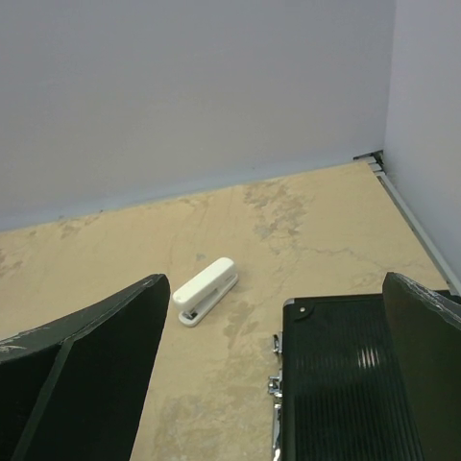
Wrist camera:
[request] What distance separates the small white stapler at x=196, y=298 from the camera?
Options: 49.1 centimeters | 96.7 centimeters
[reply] 49.1 centimeters
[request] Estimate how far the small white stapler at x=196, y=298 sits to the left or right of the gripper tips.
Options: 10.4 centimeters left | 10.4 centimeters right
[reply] 10.4 centimeters left
